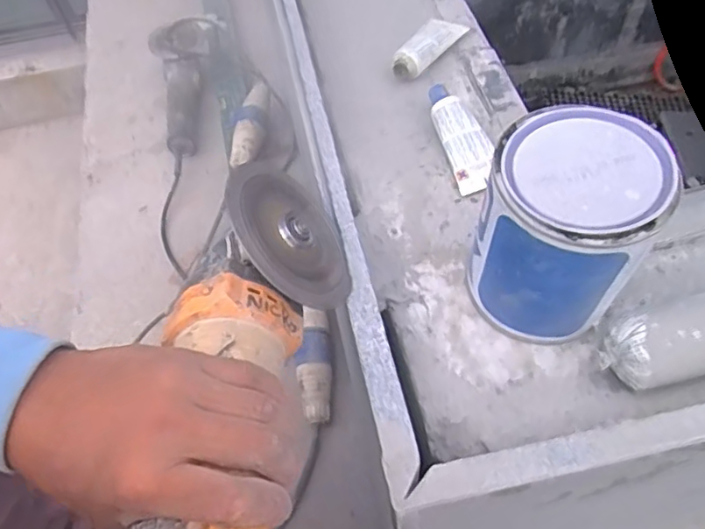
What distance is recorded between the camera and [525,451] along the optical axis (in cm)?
32.9

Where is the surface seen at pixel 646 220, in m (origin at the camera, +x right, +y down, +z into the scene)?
(0.153, -0.023, 0.306)

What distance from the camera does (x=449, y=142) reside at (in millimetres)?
500

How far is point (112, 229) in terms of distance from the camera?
0.99m

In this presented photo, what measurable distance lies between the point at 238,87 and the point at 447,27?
0.64m

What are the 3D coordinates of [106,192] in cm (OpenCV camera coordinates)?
(-44.4, -13.0, 106.4)

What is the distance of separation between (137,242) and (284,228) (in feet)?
2.20

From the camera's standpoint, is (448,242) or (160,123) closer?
(448,242)

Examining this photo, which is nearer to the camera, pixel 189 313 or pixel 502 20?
pixel 189 313

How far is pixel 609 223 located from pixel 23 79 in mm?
2105

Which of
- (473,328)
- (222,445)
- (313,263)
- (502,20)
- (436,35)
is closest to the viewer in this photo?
(222,445)

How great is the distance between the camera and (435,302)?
1.419 ft

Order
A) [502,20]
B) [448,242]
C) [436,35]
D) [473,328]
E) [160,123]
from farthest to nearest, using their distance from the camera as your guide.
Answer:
[502,20]
[160,123]
[436,35]
[448,242]
[473,328]

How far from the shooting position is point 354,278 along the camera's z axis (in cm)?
40.1

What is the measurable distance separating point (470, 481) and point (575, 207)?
0.16 meters

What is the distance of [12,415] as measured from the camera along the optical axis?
0.871ft

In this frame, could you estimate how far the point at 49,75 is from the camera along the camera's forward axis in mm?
1938

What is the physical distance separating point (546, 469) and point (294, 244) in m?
0.20

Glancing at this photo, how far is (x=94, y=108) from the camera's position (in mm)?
1237

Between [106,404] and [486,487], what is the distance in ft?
0.66

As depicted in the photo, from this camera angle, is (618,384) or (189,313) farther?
(618,384)

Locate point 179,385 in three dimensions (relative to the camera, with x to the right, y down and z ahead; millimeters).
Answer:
(-78, 55, 266)

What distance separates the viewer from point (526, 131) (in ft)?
1.15
